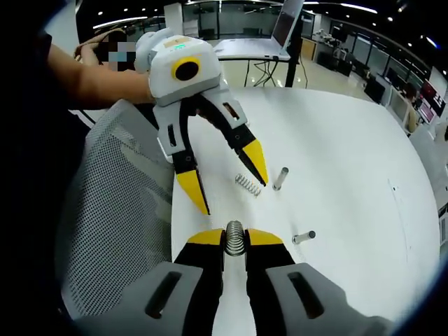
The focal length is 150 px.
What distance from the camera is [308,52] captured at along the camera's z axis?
129.21 inches

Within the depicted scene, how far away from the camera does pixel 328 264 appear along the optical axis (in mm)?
171

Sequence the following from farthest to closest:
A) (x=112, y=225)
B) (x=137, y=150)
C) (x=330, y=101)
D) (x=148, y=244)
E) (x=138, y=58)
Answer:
(x=330, y=101), (x=137, y=150), (x=148, y=244), (x=112, y=225), (x=138, y=58)

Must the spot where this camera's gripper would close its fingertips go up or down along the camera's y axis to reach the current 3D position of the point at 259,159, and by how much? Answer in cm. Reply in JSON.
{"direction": "up", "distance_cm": 6.8}

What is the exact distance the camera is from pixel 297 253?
194mm

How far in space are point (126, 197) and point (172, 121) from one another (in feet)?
0.495

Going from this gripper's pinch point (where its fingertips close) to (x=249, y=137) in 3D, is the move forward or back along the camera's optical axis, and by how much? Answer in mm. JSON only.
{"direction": "forward", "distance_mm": 28}

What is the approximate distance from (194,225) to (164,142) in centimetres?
15.4

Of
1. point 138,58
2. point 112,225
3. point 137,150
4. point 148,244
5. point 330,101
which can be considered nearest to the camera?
point 138,58

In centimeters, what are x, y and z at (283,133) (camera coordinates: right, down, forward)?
(13.4, -8.2, 34.9)

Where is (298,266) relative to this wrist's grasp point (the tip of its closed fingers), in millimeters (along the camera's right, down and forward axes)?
(29, -14, -72)

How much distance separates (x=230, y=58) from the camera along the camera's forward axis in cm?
35.2

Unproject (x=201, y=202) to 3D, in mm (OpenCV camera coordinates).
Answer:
(-28, 37, 144)

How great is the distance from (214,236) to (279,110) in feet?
1.347

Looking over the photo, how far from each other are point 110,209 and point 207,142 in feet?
0.814

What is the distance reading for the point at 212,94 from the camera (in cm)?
15.2

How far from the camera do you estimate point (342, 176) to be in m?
0.271

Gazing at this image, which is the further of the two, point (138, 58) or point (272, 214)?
point (272, 214)

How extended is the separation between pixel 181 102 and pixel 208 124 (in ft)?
0.763

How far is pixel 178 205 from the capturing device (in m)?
0.253

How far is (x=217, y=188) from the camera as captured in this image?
0.886 ft

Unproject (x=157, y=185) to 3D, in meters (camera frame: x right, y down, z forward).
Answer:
(-0.148, 0.039, 0.277)

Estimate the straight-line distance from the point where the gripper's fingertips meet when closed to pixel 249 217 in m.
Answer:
0.117

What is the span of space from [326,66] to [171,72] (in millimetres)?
5351

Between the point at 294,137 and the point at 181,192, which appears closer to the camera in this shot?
the point at 181,192

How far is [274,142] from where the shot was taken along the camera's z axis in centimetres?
33.1

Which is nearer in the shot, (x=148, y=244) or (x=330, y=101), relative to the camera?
(x=148, y=244)
